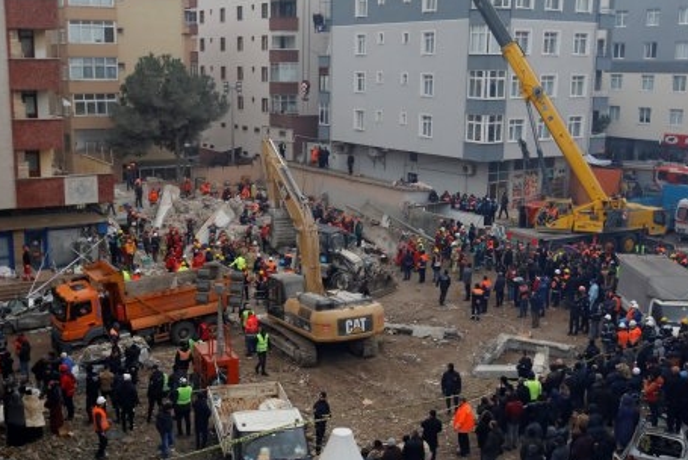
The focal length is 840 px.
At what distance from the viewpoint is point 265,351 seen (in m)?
21.6

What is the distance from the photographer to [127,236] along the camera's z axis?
108 feet

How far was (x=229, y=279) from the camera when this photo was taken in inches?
731

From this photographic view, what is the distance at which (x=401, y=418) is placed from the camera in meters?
19.5

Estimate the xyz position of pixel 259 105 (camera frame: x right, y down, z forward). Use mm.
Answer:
(-6207, -9132, 61288)

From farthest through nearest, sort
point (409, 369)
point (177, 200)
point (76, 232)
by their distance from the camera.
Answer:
point (177, 200) > point (76, 232) > point (409, 369)

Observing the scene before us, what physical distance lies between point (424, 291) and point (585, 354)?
1056 cm

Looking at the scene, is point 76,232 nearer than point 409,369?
No

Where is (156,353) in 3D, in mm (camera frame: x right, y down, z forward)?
(-5266, 3463, 23308)

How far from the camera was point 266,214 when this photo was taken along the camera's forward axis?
40.2 m

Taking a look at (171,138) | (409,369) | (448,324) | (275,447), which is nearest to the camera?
(275,447)

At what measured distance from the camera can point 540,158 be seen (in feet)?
123

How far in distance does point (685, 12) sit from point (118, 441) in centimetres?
5378

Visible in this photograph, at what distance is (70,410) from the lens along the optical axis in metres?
18.2

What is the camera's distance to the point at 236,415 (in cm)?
1547

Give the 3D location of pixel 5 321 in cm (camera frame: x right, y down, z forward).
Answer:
(-1039, 281, 2525)

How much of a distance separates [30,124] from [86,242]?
4.85 m

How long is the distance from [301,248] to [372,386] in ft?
18.5

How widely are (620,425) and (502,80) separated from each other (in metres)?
27.3

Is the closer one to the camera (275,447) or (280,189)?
(275,447)

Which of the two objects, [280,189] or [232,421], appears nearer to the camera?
[232,421]

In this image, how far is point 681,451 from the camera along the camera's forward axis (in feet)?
51.5

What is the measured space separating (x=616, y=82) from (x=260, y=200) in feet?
110
